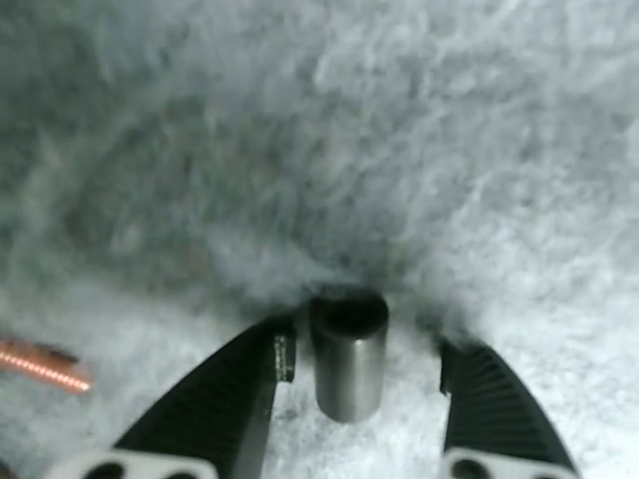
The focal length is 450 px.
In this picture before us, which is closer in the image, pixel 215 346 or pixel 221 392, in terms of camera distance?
pixel 221 392

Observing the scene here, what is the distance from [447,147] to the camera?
8.9 centimetres

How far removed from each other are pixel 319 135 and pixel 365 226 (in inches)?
0.90

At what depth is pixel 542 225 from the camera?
97mm

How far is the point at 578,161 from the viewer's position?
3.51 inches

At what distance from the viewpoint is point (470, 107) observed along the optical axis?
0.278 ft

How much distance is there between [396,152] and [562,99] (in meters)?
0.03

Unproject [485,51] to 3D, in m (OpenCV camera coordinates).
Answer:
(0.027, -0.033, 0.079)

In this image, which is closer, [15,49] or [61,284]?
[15,49]

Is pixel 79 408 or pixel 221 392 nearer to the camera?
pixel 221 392

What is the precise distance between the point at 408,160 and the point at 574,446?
0.349ft

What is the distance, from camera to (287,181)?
3.70 inches

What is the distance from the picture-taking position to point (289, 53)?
8.0cm

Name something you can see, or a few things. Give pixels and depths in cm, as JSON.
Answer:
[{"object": "copper bolt", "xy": [35, 366], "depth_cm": 12.4}, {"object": "dark metal sleeve", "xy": [349, 362], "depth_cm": 11.0}]

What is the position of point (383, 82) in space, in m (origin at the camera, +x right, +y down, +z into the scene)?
(0.009, -0.029, 0.082)

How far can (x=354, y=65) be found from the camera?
0.08 m

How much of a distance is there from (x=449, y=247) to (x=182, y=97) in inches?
2.52

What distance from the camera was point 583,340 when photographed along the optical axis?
113mm
